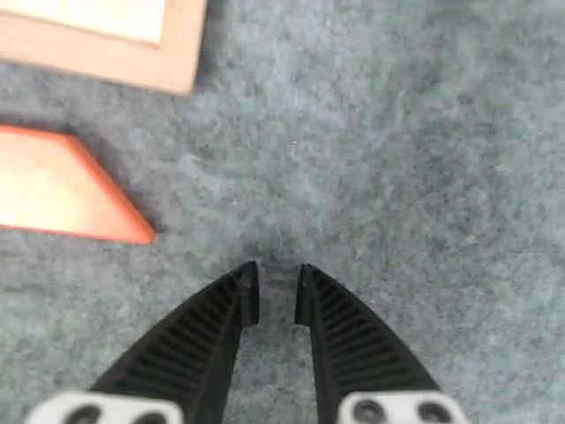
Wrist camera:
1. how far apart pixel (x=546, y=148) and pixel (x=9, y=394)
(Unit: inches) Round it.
7 inches
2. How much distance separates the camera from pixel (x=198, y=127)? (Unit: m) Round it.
0.11 meters
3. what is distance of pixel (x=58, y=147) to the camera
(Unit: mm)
101 millimeters
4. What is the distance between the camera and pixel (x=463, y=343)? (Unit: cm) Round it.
14 centimeters
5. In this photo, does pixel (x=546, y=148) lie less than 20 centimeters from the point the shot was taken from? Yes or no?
Yes
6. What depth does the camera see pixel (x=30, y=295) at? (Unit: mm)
114 millimeters
